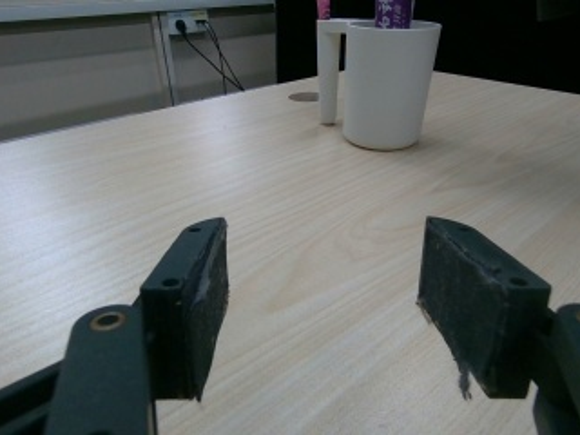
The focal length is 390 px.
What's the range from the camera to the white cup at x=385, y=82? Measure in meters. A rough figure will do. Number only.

0.31

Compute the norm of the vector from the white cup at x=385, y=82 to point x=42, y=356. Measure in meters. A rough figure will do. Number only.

0.28

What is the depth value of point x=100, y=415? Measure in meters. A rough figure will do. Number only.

0.05

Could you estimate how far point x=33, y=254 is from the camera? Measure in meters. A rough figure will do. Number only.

0.22

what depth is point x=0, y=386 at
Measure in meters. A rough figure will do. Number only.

0.14

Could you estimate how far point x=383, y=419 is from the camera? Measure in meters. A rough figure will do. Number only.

0.14

